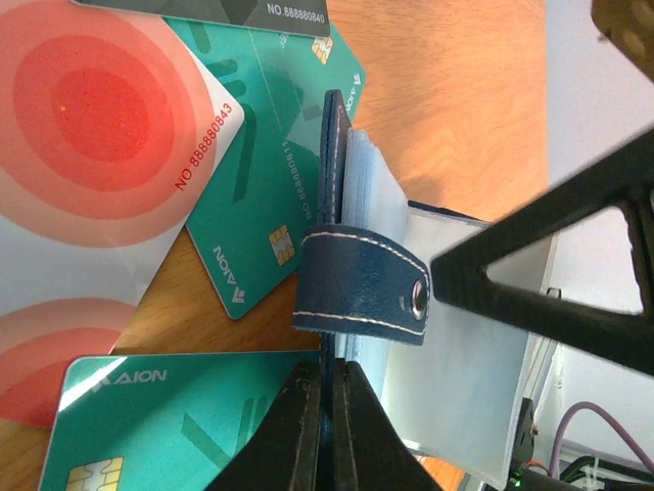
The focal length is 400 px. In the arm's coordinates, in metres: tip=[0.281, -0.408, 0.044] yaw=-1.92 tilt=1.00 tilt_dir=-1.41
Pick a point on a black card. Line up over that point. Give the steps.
Black card: pixel (289, 15)
Where the gripper would land: (238, 358)
Error right in the picture ≈ 0.017 m
Error up in the picture ≈ 0.103 m
Picture right, in the arm's axes = (cos(yaw), sin(yaw)) = (cos(-1.92), sin(-1.92)) = (-0.342, -0.940)
Picture up, in the arm's axes = (-sin(yaw), cos(yaw)) = (0.940, -0.342)
Move = error right × picture right + error up × picture up = 0.017 × (-0.342, -0.940) + 0.103 × (0.940, -0.342) = (0.091, -0.051) m
Goal = tip + move = (0.281, -0.408) + (0.091, -0.051) = (0.372, -0.459) m
Length of the move = √(0.091² + (-0.051)²) = 0.104 m
Lined up to begin with (within 0.02 m)? 0.104 ≥ 0.02, so no
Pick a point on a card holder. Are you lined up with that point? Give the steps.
Card holder: pixel (430, 401)
Where the gripper would land: (238, 358)
Error right in the picture ≈ 0.062 m
Error up in the picture ≈ -0.025 m
Picture right, in the arm's axes = (cos(yaw), sin(yaw)) = (cos(-1.92), sin(-1.92)) = (-0.342, -0.940)
Picture up, in the arm's axes = (-sin(yaw), cos(yaw)) = (0.940, -0.342)
Move = error right × picture right + error up × picture up = 0.062 × (-0.342, -0.940) + (-0.025) × (0.940, -0.342) = (-0.045, -0.050) m
Goal = tip + move = (0.281, -0.408) + (-0.045, -0.050) = (0.236, -0.458) m
Length of the move = √((-0.045)² + (-0.050)²) = 0.067 m
Lined up (within 0.02 m)? 0.067 ≥ 0.02, so no
